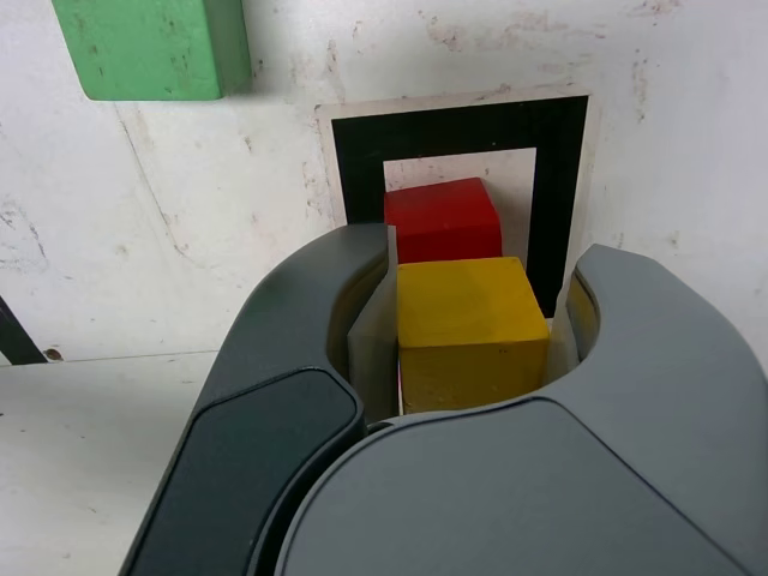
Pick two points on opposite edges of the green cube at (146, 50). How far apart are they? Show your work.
Physical span ~ 5.3 cm
Edges: (69, 50), (249, 50)
Span in pixels = 249 - 69 = 180 px
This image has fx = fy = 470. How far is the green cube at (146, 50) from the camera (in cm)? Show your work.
Distance from the camera = focal length * physical span / span in pixels = 470 * 5.3 / 180 = 13.8 cm
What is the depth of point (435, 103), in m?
0.175
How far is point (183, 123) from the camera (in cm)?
17.8
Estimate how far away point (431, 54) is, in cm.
16.5
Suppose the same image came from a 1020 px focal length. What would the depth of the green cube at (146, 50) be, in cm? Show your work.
Distance from the camera = focal length * physical span / span in pixels = 1020 * 5.3 / 180 = 30.0 cm
